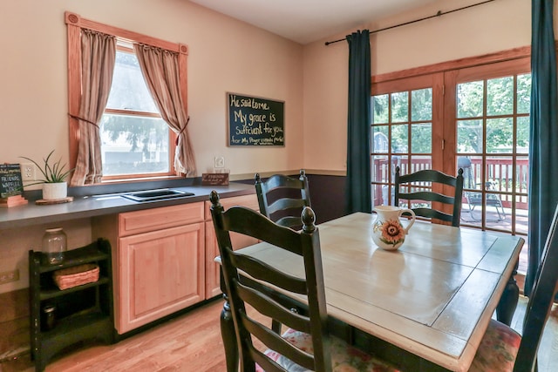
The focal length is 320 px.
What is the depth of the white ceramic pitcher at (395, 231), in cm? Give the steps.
Endpoints: (391, 205), (391, 250)
Actual size ~ 20.7 cm
Size in pixels = 250 - 205 = 45 px
Distance = focal length * actual size / size in pixels = 320 * 20.7 / 45 = 147.2 cm
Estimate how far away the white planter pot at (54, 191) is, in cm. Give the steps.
Endpoints: (42, 191), (67, 191)
Actual size ~ 16.5 cm
Size in pixels = 67 - 42 = 25 px
Distance = focal length * actual size / size in pixels = 320 * 16.5 / 25 = 211.2 cm
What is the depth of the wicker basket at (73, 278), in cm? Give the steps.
Endpoints: (53, 281), (99, 270)
Actual size ~ 29.0 cm
Size in pixels = sqrt((99 - 53)**2 + (281 - 270)**2) = 47 px
Distance = focal length * actual size / size in pixels = 320 * 29.0 / 47 = 197.4 cm
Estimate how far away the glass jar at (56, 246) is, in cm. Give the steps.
Endpoints: (54, 228), (54, 264)
Actual size ~ 22.6 cm
Size in pixels = 264 - 228 = 36 px
Distance = focal length * actual size / size in pixels = 320 * 22.6 / 36 = 200.9 cm
